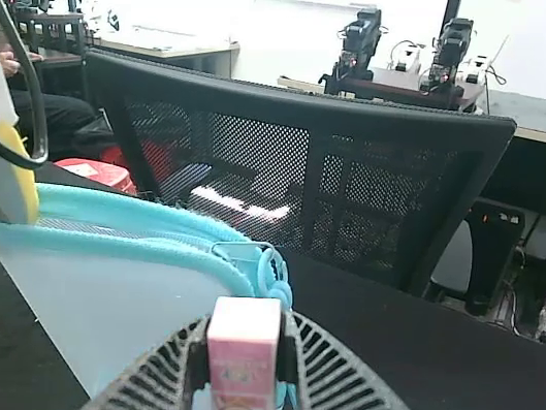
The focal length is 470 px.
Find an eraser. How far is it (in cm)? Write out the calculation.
Position in the image: (244, 387)
Opposite edges: (211, 395), (274, 398)
Size in pixels = sqrt((274 - 211)^2 + (398 - 395)^2) = 63 px
Physical size: about 1.7 cm
Distance = focal length * physical size / size in pixels = 470 * 1.7 / 63 = 12.7 cm
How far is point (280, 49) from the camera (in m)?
2.519
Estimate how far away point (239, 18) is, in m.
2.535
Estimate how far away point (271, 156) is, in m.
0.560
